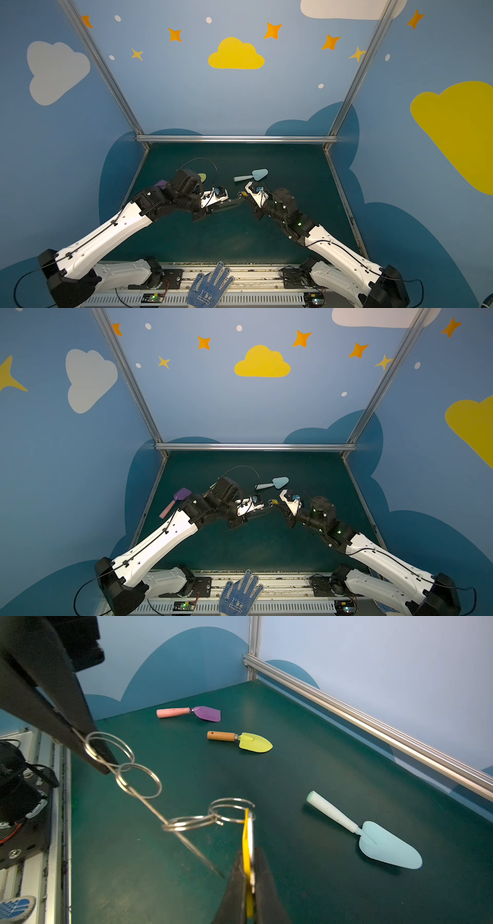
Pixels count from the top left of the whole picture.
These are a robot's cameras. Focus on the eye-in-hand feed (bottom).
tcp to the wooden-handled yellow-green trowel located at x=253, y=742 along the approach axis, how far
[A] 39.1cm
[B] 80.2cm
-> A
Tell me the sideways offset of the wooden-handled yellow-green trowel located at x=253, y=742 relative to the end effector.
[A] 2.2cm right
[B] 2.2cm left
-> A
